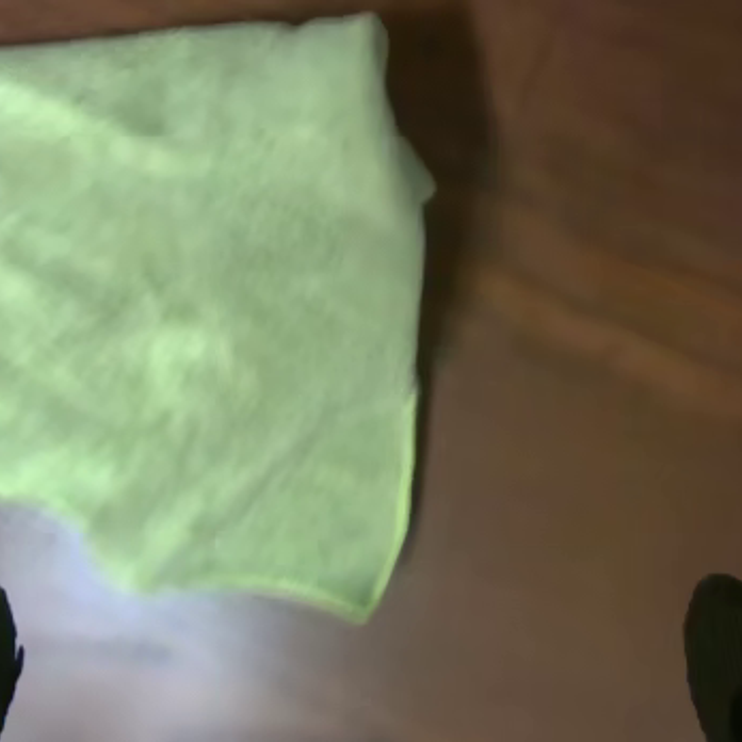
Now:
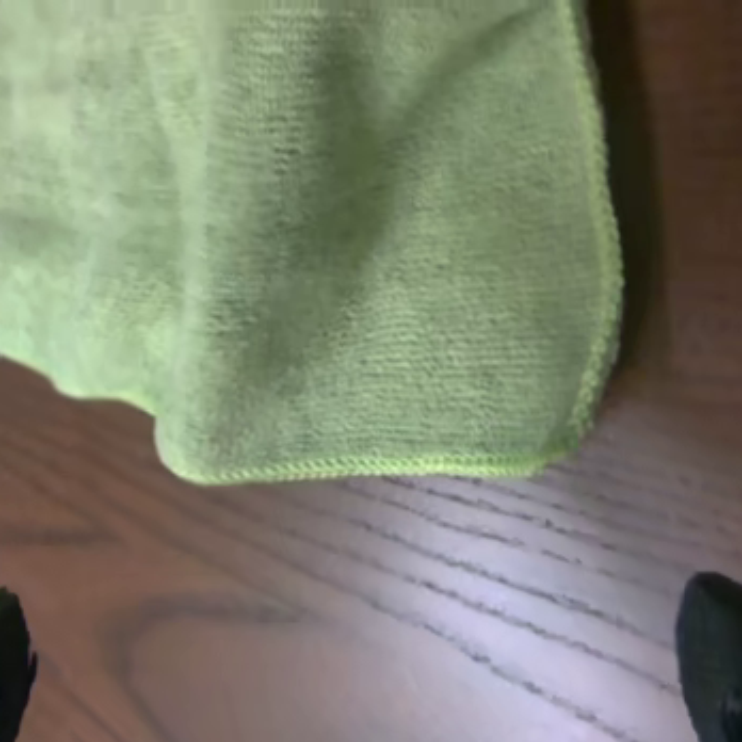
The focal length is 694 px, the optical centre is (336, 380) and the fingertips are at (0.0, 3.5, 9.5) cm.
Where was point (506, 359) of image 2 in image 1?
[340, 542]
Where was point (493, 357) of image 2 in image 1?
[333, 539]
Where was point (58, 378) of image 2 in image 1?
out of view
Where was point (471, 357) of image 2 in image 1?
[320, 537]
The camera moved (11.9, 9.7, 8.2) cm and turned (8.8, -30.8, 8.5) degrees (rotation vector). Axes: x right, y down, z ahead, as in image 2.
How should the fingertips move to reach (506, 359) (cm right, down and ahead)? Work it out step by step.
In image 1: (340, 542)
Lens distortion: small
With the camera's turn undone = (340, 542) rotated by (-8.8, 30.8, -8.5) degrees = (810, 669)
Parallax in y = 669 - 359 = 310 px
Pixels from centre = 669 - 380 = 289 px
Depth = (focal length × move down - pixels from centre × move ahead) / parallax = (694 × 9.7 - 289 × 8.2) / 310 = (6731.8 - 2369.8) / 310 = 4362 / 310 = 14.1 cm
Right of the camera = (x - centre x) × depth / focal length = (506 - 336) × 14.1 / 694 = 3.5 cm
Down from the camera = (y - centre y) × depth / focal length = (359 - 380) × 14.1 / 694 = -0.4 cm
Offset = (right, down, depth) - fingertips = (3.5, -0.4, 14.1) - (0.0, 3.5, 9.5) = (3.5, -3.9, 4.6) cm
Would the fingertips close on that exact spot? no
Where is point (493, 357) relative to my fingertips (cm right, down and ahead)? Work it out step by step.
In image 1: (333, 539)
Lens distortion: small
With the camera's turn undone = (333, 539) rotated by (-8.8, 30.8, -8.5) degrees = (798, 664)
Parallax in y = 664 - 357 = 307 px
Pixels from centre = 664 - 380 = 284 px
Depth = (focal length × move down - pixels from centre × move ahead) / parallax = (694 × 9.7 - 284 × 8.2) / 307 = (6731.8 - 2328.8) / 307 = 4403 / 307 = 14.3 cm
Right of the camera = (x - centre x) × depth / focal length = (493 - 336) × 14.3 / 694 = 3.2 cm
Down from the camera = (y - centre y) × depth / focal length = (357 - 380) × 14.3 / 694 = -0.5 cm
Offset = (right, down, depth) - fingertips = (3.2, -0.5, 14.3) - (0.0, 3.5, 9.5) = (3.2, -4.0, 4.8) cm
Would the fingertips close on that exact spot? no
